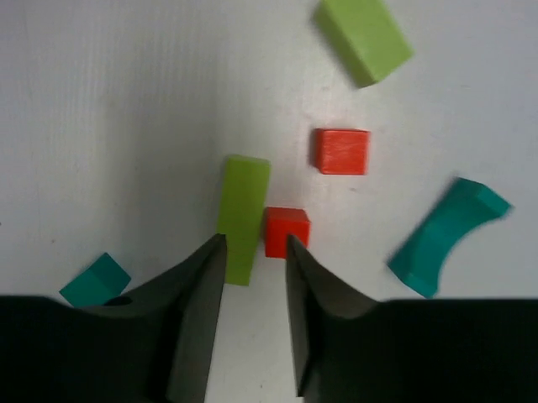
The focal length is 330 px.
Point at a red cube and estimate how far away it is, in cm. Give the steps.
Pixel: (282, 222)
Edge pixels: (266, 232), (309, 233)
Span in pixels = √((309 - 266)² + (233 - 232)²) = 43 px
Physical span ≈ 2.5 cm
Distance = focal length × physical span / span in pixels = 330 × 2.5 / 43 = 19.2 cm
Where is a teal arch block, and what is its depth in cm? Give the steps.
Pixel: (469, 205)
Edge pixels: (404, 282), (488, 188)
Span in pixels = √((488 - 404)² + (282 - 188)²) = 126 px
Physical span ≈ 7.3 cm
Distance = focal length × physical span / span in pixels = 330 × 7.3 / 126 = 19.1 cm
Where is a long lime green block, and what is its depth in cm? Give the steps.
Pixel: (247, 174)
Edge pixels: (231, 282), (249, 157)
Span in pixels = √((249 - 231)² + (282 - 157)²) = 126 px
Physical span ≈ 7.5 cm
Distance = focal length × physical span / span in pixels = 330 × 7.5 / 126 = 19.6 cm
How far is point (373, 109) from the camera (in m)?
0.20
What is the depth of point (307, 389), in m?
0.08
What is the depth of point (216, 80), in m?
0.19
